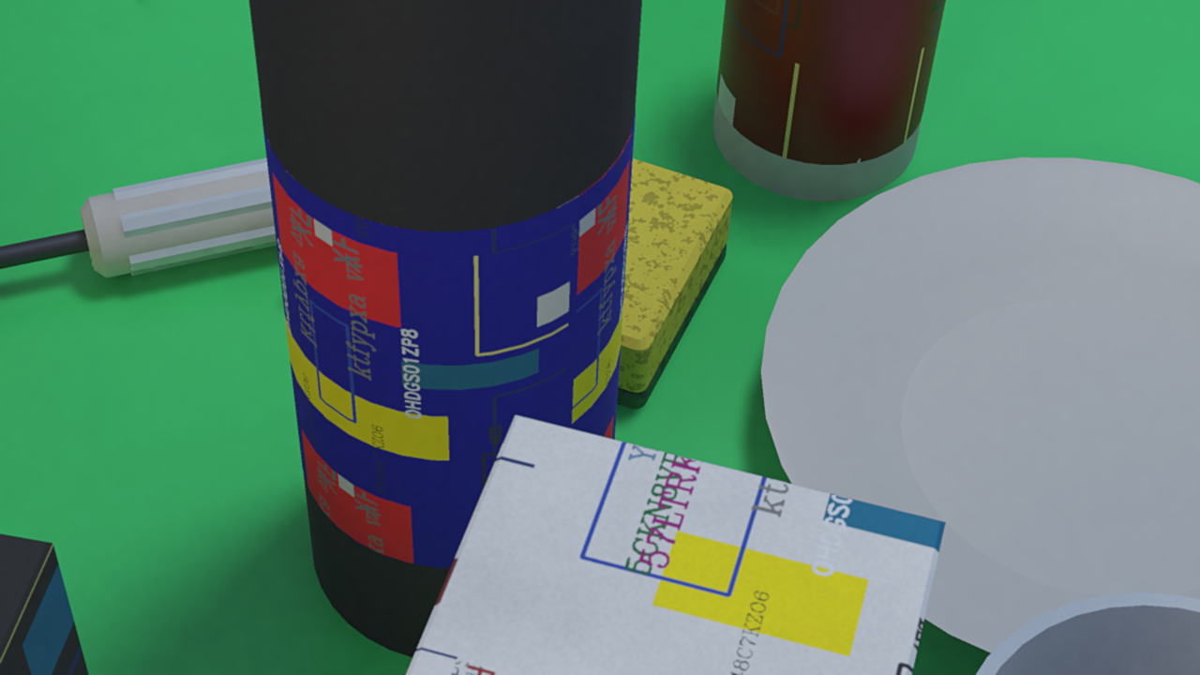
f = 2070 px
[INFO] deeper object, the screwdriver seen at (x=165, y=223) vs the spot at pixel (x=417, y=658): The screwdriver seen at (x=165, y=223)
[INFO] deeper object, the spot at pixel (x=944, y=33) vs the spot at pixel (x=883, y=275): The spot at pixel (x=944, y=33)
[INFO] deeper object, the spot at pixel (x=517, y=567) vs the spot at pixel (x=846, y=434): The spot at pixel (x=846, y=434)
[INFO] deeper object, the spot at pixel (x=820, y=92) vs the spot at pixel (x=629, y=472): The spot at pixel (x=820, y=92)
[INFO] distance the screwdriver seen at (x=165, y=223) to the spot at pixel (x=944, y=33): 26.3 cm
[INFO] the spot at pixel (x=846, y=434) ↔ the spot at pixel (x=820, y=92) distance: 10.5 cm
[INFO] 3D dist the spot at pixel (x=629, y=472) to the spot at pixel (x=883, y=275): 28.4 cm
